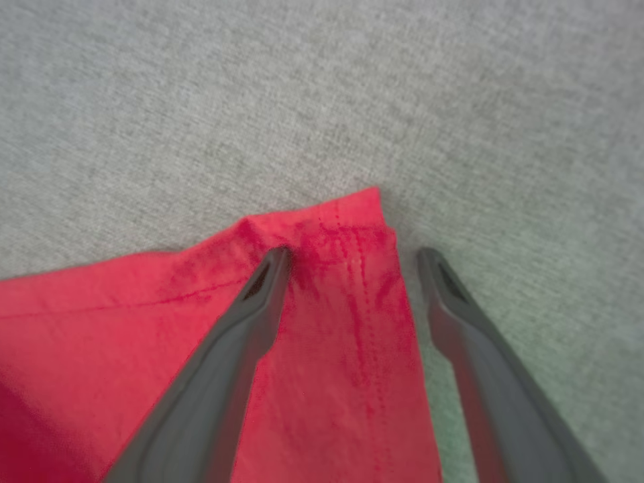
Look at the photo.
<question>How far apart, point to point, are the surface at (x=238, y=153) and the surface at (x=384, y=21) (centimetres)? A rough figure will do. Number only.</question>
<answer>6</answer>
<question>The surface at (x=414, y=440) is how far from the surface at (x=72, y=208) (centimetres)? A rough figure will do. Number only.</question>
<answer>13</answer>
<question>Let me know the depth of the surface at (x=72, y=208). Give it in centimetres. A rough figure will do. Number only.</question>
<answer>11</answer>
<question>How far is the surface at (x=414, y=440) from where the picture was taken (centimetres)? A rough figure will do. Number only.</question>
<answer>10</answer>
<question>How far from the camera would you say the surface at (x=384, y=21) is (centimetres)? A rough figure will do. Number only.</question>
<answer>9</answer>
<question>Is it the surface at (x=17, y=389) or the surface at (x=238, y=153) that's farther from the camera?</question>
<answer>surface at (x=17, y=389)</answer>
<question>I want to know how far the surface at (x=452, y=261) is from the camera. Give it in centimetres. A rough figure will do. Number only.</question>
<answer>9</answer>
